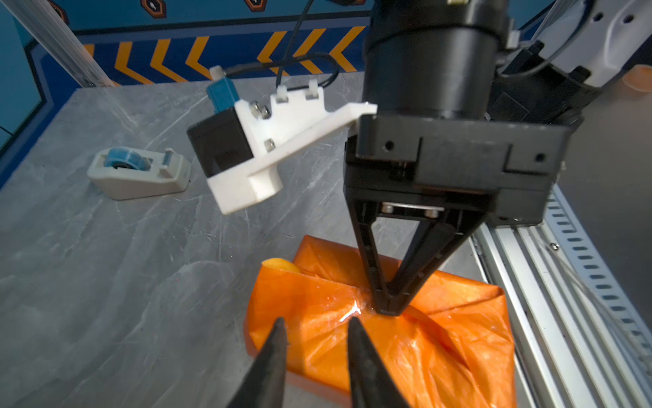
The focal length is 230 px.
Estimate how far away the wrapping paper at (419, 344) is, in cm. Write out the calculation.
True size: about 15.0 cm
Opposite edges: (250, 299), (513, 370)
Size in pixels = sqrt((513 - 250)^2 + (370 - 299)^2) = 272 px
Distance from the camera = focal length * true size / size in pixels = 230 * 15.0 / 272 = 12.7 cm
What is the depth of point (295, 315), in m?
0.135
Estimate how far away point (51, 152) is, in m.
0.406
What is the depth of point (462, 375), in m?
0.122
